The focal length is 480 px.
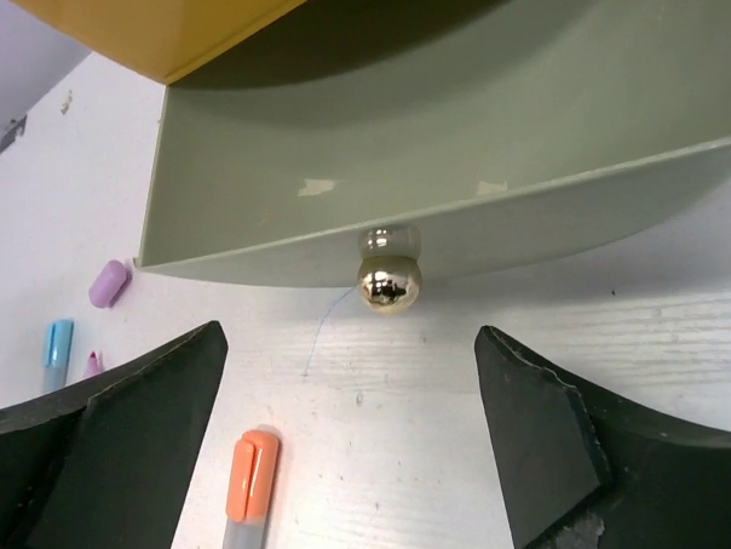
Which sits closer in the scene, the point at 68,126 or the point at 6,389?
the point at 6,389

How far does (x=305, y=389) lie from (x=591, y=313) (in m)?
0.15

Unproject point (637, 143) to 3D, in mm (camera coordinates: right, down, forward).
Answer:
(86, -41, 149)

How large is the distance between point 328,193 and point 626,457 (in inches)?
7.65

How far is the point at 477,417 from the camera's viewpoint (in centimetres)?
19.6

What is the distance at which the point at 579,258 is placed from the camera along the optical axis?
18.5 centimetres

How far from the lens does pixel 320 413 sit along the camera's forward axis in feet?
0.81

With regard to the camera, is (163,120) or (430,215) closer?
(430,215)

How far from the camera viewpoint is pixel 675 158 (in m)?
0.09

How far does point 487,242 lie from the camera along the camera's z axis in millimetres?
146

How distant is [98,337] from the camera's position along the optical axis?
0.42 m

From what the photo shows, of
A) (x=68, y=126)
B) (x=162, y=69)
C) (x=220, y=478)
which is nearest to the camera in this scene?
(x=162, y=69)

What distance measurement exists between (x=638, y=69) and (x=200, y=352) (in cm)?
16.0

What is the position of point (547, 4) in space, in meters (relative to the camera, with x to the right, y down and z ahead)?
(0.071, -0.105, 0.184)

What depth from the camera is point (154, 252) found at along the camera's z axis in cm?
20.4

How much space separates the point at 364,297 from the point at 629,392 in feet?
0.33

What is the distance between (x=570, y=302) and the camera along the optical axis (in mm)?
183

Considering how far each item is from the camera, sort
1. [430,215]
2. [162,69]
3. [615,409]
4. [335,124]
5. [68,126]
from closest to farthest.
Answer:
1. [615,409]
2. [430,215]
3. [162,69]
4. [335,124]
5. [68,126]

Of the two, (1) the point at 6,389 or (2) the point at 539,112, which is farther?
(1) the point at 6,389

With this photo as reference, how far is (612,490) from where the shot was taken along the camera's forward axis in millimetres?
68

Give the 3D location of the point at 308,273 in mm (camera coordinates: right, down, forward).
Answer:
(-23, 0, 189)

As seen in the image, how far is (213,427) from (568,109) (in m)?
0.26

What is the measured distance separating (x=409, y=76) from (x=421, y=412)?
0.514 ft
